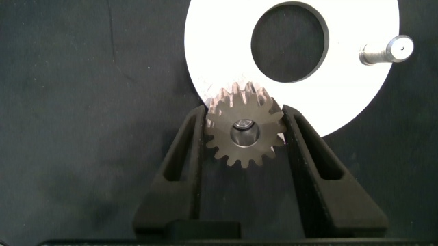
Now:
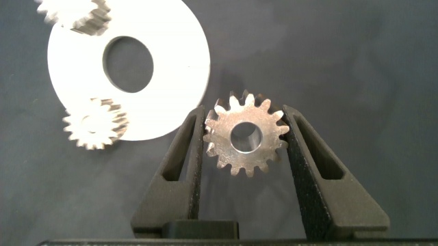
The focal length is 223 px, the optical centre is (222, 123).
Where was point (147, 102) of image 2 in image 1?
[299, 99]
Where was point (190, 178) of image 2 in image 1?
on the gripper
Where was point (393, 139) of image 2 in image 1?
out of view
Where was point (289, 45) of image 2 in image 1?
out of view
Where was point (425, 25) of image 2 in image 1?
out of view
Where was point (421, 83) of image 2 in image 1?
out of view
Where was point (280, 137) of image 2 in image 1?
on the gripper
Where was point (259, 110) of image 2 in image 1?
moved
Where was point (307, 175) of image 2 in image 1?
on the gripper
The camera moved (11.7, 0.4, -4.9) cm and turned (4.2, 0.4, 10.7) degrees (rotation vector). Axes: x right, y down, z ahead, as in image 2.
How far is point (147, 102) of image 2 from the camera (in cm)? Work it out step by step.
Same point in image 1: (299, 99)
Lens distortion: small
Without the rotation = (299, 99) rotated by (-4.2, -0.4, -10.7) degrees = (292, 102)
Disparity in x = 292 - 147 = 145 px
Pixels from centre = 292 - 222 = 70 px
Depth = (focal length · move right - pixels from centre · move ahead) / disparity = (223 · 11.7 - 70 · (-4.9)) / 145 = (2609.1 - (-343)) / 145 = 2952.1 / 145 = 20.4 cm
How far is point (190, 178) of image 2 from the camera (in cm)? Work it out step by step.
Same point in image 1: it moves with the camera, so can't triangulate
Depth ≈ 7.6 cm
